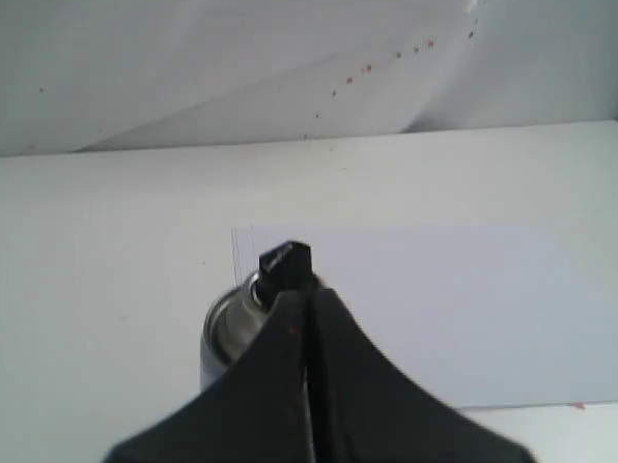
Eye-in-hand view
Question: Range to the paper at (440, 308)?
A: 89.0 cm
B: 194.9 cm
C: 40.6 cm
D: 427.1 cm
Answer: C

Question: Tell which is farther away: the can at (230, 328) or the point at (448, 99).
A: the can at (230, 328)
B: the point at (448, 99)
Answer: B

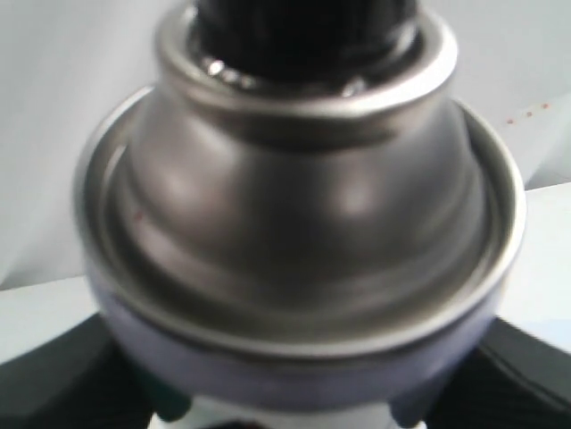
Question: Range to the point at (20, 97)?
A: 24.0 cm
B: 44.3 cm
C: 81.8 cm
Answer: B

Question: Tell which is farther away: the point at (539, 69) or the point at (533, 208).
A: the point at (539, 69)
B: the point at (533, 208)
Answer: B

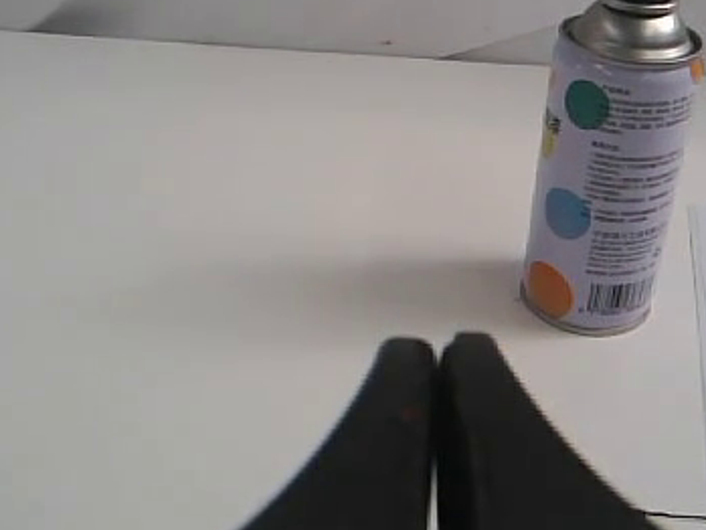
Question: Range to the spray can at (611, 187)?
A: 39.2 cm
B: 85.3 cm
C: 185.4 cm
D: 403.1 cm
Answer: A

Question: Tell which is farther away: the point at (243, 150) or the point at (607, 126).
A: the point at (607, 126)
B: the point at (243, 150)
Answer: B

